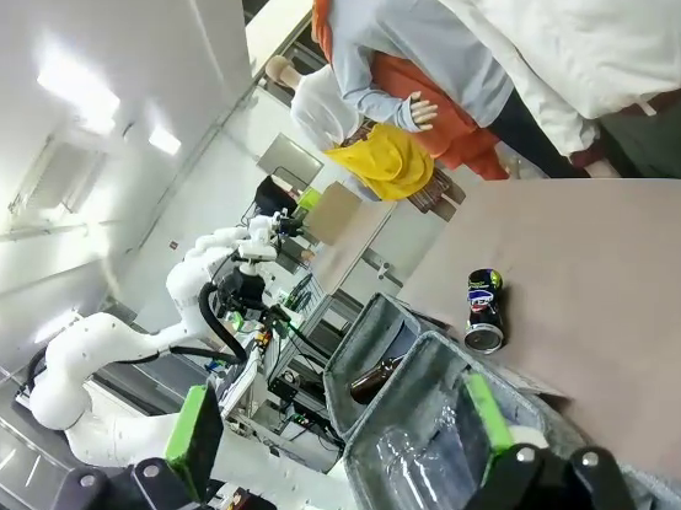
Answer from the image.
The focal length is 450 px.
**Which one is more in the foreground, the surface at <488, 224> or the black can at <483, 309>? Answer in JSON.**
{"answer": "black can at <483, 309>"}

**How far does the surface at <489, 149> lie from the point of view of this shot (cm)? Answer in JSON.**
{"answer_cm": 119.2}

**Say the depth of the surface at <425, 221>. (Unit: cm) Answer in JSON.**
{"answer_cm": 232.6}

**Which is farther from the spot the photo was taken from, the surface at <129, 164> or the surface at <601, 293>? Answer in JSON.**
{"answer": "surface at <129, 164>"}

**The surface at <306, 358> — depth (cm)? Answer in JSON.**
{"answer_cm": 230.4}

